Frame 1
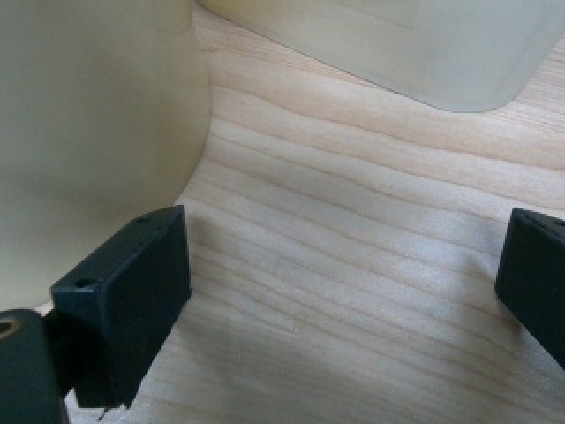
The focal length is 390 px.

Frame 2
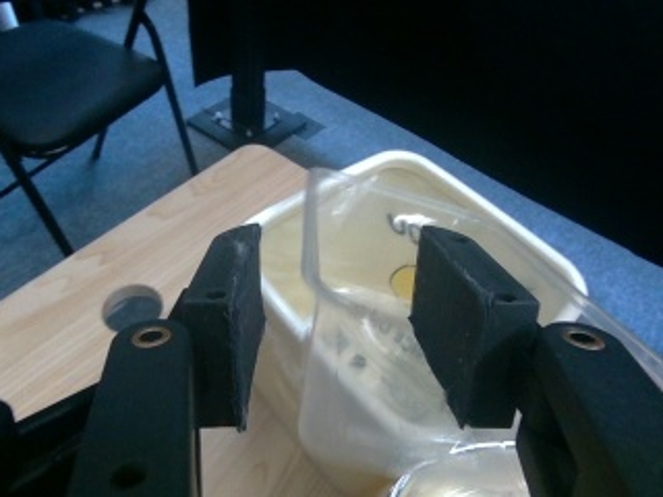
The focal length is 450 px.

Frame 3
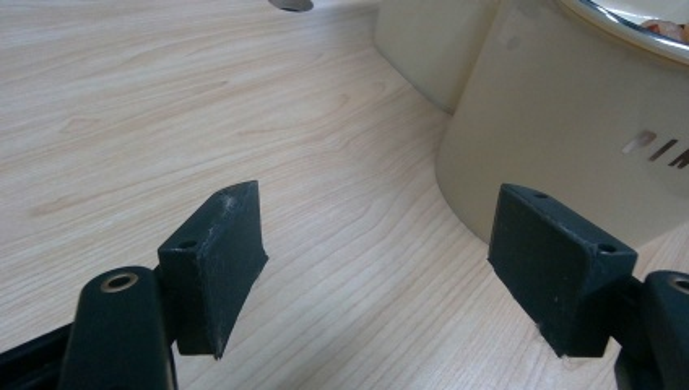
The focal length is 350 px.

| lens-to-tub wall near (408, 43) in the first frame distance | 11.5 cm |
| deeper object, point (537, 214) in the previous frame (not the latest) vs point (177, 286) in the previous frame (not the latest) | point (537, 214) in the previous frame (not the latest) |
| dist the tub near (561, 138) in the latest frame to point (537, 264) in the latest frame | 10.0 cm |
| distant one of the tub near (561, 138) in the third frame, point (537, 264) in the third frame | the tub near (561, 138) in the third frame |
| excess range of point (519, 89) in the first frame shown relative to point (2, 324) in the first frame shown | 6.1 cm |
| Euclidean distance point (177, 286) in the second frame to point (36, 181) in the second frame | 116.0 cm |
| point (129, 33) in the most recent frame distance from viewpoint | 29.4 cm |
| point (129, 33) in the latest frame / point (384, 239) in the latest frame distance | 27.6 cm |
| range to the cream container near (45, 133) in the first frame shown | 7.7 cm |
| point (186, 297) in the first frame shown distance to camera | 10.7 cm |
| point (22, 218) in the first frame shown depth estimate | 8.4 cm |
